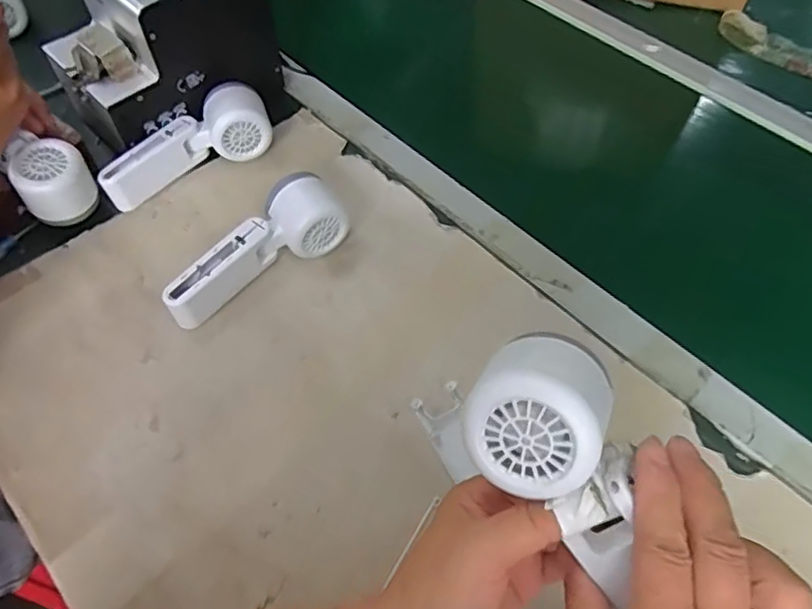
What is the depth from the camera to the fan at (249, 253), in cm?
51.7
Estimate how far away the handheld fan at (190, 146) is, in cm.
58.8
